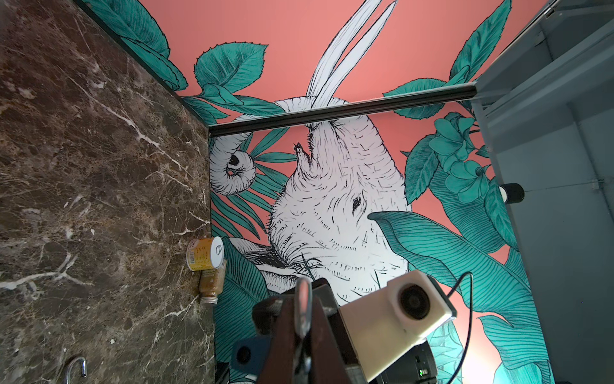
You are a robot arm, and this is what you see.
When the spot at column 443, row 15 and the spot at column 335, row 270 are compared by camera distance, the farther is the spot at column 335, row 270.
The scene depth at the spot at column 476, row 131 is 29.4 in.
Looking through the camera, the spot at column 440, row 179 is about 28.5 in away.
